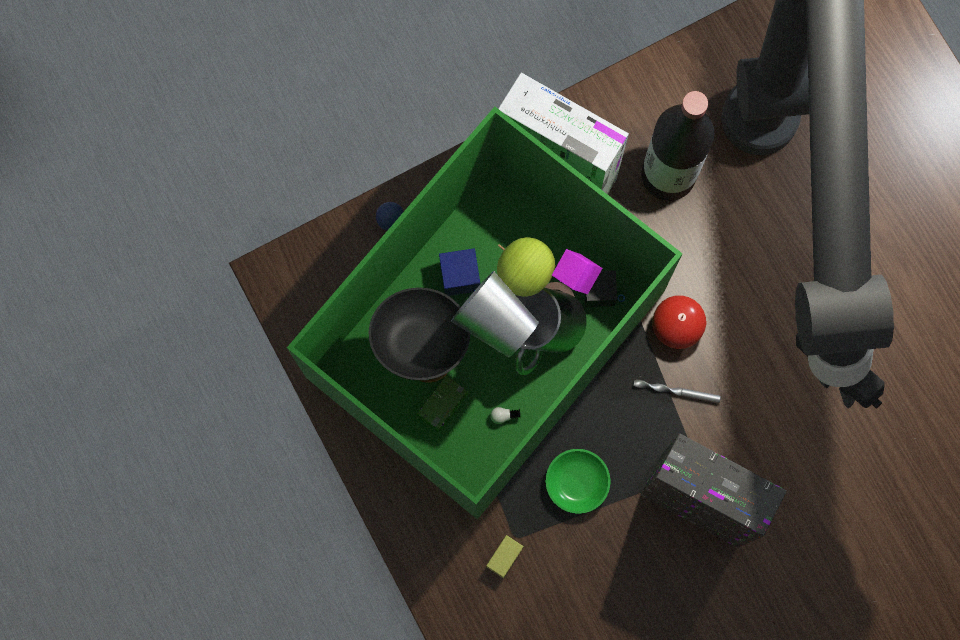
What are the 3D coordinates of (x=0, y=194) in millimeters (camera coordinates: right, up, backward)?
(-871, 228, -3020)

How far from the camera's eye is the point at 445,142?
9.961 feet

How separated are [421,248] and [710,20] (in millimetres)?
523

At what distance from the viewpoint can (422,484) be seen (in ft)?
7.263

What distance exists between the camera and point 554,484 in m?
2.204

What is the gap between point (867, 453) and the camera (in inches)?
87.39

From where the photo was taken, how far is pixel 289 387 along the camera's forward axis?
2.947 metres

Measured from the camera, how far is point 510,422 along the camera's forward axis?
2.227 metres

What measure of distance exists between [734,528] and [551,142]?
21.00 inches

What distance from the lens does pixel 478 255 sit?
89.50 inches

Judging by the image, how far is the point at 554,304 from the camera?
2227 millimetres

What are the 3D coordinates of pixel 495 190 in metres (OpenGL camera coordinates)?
(0.021, 0.179, -2.292)

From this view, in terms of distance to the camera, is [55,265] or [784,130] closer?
[784,130]

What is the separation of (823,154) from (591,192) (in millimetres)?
383

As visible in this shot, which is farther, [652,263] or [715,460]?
[652,263]

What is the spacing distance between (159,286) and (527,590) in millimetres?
1104

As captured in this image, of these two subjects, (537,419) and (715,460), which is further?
(537,419)

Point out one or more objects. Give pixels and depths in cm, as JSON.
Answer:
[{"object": "mug", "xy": [548, 322], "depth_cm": 222.8}, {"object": "bulb", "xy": [503, 415], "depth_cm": 220.8}]
